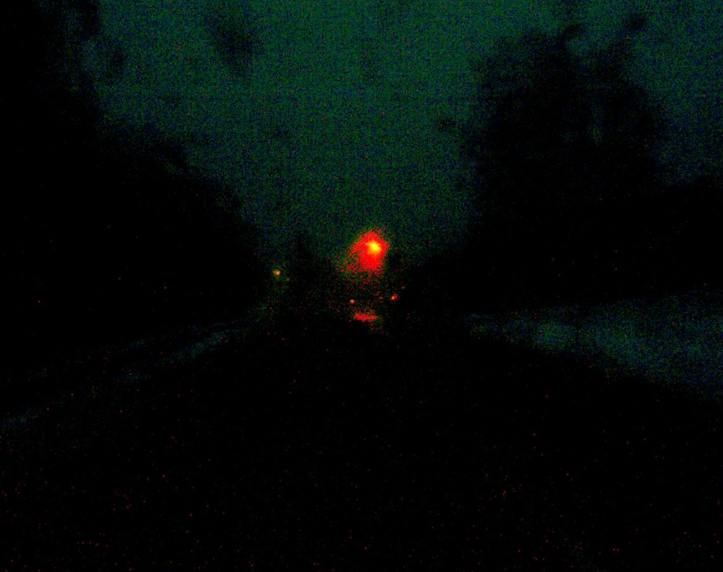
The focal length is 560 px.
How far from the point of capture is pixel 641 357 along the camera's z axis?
14.2m

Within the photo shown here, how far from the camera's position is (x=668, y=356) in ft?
45.0

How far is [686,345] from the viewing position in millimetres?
14566

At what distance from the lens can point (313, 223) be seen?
2.58 metres

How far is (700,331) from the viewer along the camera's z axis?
1737 cm

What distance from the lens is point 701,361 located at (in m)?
12.6

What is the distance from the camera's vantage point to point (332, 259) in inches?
91.3

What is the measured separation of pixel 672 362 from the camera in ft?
43.1
